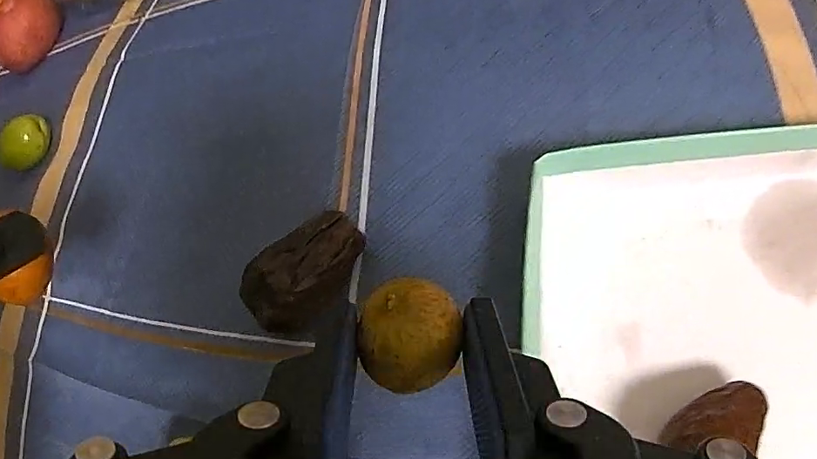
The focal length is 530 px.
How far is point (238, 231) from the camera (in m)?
0.244
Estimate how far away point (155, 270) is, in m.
0.248
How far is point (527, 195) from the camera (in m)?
0.211
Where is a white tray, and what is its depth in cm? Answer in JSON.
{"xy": [533, 275], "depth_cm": 16.9}
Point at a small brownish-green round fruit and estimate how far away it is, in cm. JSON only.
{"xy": [410, 334], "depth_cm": 11.0}
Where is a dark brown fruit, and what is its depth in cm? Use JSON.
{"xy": [301, 280], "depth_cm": 19.6}
